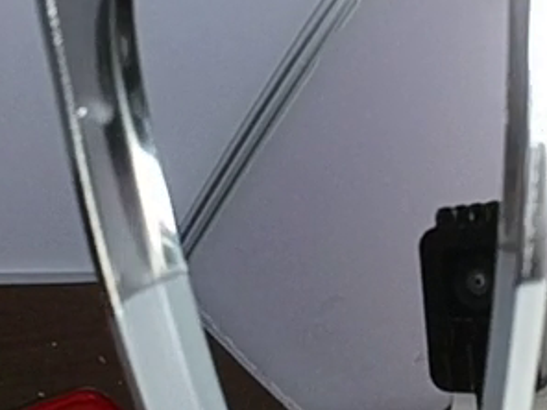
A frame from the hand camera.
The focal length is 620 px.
Input: In the actual world, the spot at (385, 250) is how far from the spot at (287, 144)? (in meters)
Output: Around 0.215 meters
Input: How much farther into the scene does the spot at (287, 144) lie than the spot at (34, 405)? (in meters)
Output: Around 0.359 meters
Input: Work out how far the spot at (270, 274) is from the camera's viewpoint. (in meters)
Output: Around 0.901 meters
Input: How far are the spot at (34, 405) and the spot at (243, 115) from each other? (in meters)
Output: Around 0.513 meters
Input: Given 0.7 meters, is the spot at (243, 115) nearer the camera than that?
Output: No
Input: More than 0.075 meters between the camera and the spot at (451, 211)?
Output: Yes
